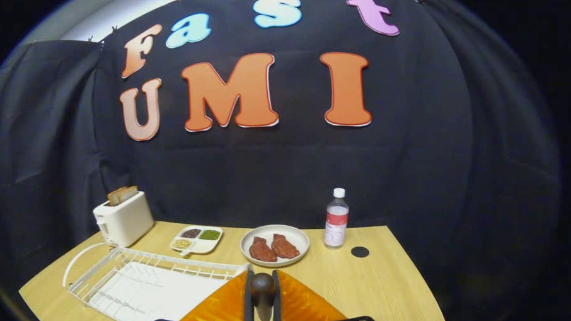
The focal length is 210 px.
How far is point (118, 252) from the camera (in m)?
0.429
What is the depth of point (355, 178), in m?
0.622
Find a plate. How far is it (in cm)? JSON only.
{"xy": [295, 236], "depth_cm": 60.7}
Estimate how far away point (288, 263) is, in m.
0.477
